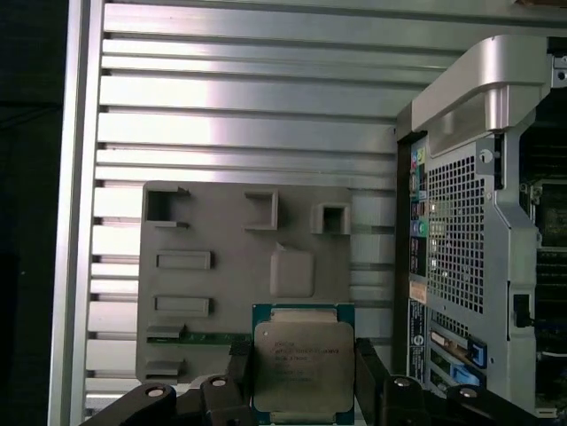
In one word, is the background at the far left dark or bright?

Dark

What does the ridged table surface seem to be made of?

It seems to be made of metal, probably aluminium.

Please report the distance between the lens and pixel column 330, row 316. (in mm) Format: JSON

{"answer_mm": 158}

Nearer to camera: the cpu seen at column 303, row 364, or the fixture plate seen at column 231, row 267? Format: JSON

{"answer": "cpu"}

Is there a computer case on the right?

Yes, part of a computer case is visible on the right.

